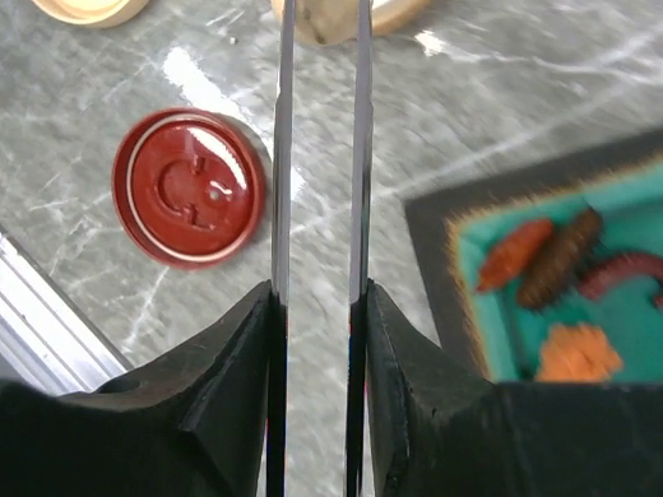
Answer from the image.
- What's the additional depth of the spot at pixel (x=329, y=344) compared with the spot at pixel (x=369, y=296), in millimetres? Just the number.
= 247
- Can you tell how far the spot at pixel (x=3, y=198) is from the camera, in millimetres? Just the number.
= 423
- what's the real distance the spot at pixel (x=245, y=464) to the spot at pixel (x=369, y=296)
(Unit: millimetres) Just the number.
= 51
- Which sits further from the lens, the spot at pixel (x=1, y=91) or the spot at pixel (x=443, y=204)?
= spot at pixel (x=1, y=91)
